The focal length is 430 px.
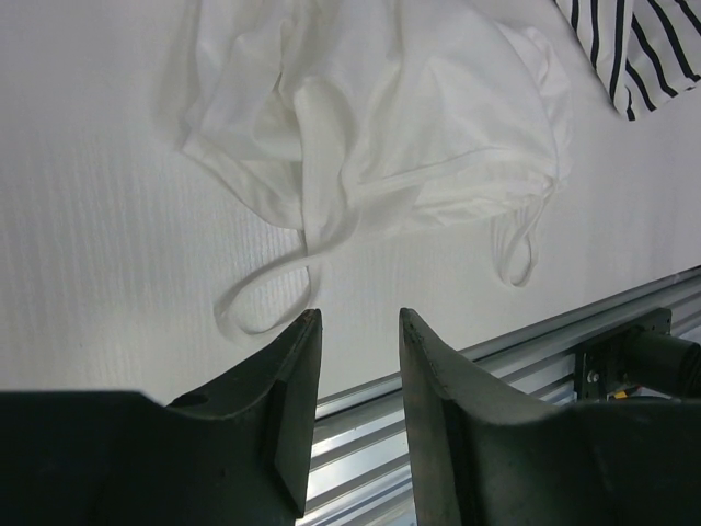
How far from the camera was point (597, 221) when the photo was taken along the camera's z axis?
424mm

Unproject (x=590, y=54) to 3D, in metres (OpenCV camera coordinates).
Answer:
(0.199, -0.178, 0.359)

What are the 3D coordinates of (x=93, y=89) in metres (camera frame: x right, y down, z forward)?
(-0.114, -0.076, 0.184)

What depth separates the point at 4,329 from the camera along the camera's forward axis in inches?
7.11

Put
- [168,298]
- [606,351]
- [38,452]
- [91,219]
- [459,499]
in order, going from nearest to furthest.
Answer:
1. [38,452]
2. [459,499]
3. [91,219]
4. [168,298]
5. [606,351]

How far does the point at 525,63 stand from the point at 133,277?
269mm

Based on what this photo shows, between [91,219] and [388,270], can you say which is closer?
[91,219]

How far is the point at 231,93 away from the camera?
0.625 feet

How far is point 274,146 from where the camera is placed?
0.20 meters

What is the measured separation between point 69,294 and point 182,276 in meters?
0.05

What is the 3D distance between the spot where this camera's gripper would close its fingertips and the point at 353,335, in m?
0.14

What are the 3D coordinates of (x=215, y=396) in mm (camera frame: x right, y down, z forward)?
(-24, 23, 74)

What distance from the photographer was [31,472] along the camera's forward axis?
31 mm

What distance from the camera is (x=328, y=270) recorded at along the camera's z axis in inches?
10.36

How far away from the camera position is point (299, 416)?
0.09 meters

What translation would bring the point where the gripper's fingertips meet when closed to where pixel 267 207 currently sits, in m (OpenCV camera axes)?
(-0.049, -0.050, 0.085)

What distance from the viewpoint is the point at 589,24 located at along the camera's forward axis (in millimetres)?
343

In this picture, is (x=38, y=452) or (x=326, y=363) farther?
(x=326, y=363)

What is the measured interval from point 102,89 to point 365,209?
0.14 metres

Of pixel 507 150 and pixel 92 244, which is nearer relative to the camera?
pixel 92 244

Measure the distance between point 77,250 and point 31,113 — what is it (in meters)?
0.06

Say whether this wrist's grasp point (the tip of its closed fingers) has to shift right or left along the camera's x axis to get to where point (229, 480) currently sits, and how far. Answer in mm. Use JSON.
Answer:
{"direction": "left", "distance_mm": 18}

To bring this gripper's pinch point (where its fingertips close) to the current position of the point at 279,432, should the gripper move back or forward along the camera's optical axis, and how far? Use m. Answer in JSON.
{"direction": "back", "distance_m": 0.078}

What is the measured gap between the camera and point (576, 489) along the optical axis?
0.104ft

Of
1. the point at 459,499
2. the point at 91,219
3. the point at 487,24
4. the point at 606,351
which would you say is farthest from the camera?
the point at 606,351

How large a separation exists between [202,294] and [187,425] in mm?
192

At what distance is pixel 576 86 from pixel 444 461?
400 millimetres
